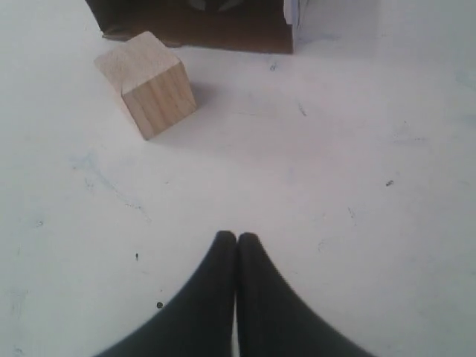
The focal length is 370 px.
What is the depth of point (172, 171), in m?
0.325
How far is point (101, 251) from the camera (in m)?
0.289
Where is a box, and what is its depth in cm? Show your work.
Position in the image: (258, 25)
Endpoints: (100, 26), (298, 26)
Size in pixels = 298 - 100 = 198 px
Physical size: about 23.2 cm
Distance from the camera = focal length * physical size / size in pixels = 370 * 23.2 / 198 = 43.4 cm
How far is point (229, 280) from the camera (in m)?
0.087
